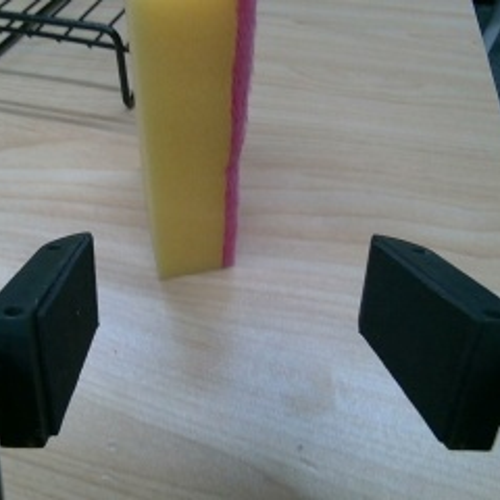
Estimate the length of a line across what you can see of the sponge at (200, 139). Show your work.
Actual span ~ 2.9 cm
Edges: (140, 139), (242, 139)
Apparent span = 242 - 140 = 102 px
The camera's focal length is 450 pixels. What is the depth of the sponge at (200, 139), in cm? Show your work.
Depth = focal length * actual span / apparent span = 450 * 2.9 / 102 = 12.8 cm
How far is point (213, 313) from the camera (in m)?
0.169
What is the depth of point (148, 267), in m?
0.183
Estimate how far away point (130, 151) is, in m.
0.229
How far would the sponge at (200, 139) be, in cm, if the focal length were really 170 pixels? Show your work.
Depth = focal length * actual span / apparent span = 170 * 2.9 / 102 = 4.8 cm
